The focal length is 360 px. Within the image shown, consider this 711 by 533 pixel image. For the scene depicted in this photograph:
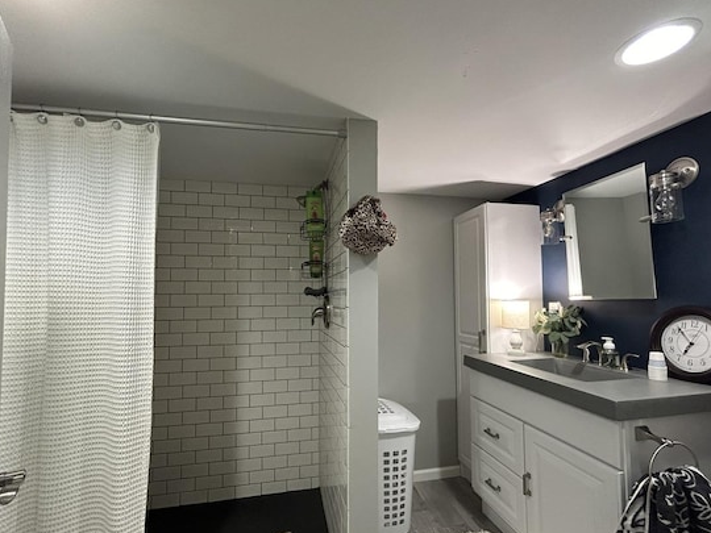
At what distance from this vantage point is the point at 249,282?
8.30ft

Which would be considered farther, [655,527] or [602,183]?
[602,183]

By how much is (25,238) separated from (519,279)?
8.78ft

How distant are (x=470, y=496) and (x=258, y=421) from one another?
61.5 inches

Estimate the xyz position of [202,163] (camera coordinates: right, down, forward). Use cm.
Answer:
(-91, -60, 218)

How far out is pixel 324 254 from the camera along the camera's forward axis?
7.74ft

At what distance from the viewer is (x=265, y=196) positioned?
2.59 meters

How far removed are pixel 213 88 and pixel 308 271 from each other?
1401 mm

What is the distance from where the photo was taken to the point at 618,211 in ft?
6.66

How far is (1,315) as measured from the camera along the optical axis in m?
0.87

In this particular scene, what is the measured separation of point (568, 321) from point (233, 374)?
86.5 inches

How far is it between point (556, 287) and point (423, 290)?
3.02ft

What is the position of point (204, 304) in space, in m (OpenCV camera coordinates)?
(-1.02, 0.26, 2.44)

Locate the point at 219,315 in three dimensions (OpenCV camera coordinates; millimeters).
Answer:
(-930, 337, 2458)

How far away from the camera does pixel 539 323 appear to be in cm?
239

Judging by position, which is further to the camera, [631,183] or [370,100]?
[631,183]

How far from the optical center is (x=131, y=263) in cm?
141

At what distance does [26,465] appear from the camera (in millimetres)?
1262

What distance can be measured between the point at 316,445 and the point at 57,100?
2.38 meters

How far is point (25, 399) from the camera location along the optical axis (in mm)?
1272

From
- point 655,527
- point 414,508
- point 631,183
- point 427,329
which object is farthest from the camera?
point 427,329

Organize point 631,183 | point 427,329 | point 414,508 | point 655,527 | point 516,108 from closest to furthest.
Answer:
point 655,527 → point 516,108 → point 631,183 → point 414,508 → point 427,329

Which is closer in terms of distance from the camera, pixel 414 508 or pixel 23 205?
pixel 23 205
